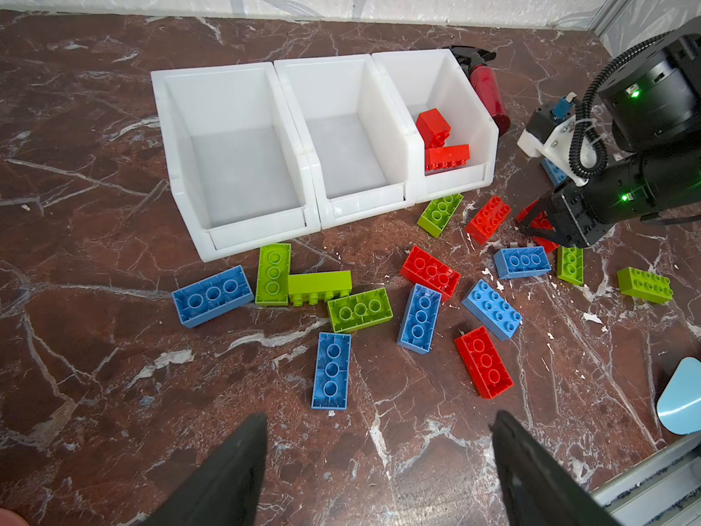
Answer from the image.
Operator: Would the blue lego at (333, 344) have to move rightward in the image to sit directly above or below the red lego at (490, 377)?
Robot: Yes
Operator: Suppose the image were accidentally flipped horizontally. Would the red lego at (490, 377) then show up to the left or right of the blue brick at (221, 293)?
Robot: Left
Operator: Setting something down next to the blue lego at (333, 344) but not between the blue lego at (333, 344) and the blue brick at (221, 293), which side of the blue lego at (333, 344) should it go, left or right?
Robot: Right
